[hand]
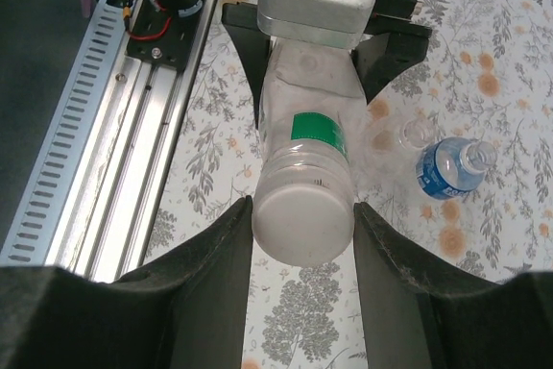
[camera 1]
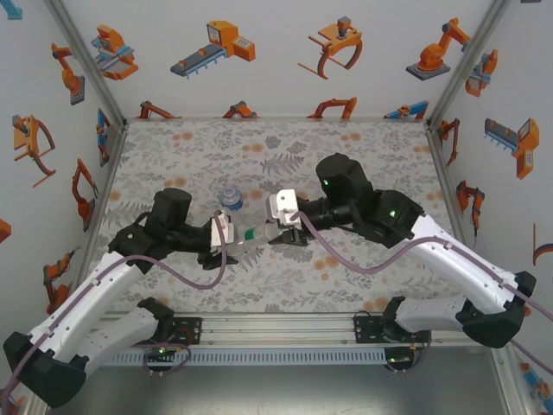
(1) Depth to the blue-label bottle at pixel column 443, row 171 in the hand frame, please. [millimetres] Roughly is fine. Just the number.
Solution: 400
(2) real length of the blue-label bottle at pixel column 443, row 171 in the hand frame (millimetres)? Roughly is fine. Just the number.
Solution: 88
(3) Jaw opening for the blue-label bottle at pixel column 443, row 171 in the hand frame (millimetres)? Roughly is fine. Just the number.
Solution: 62
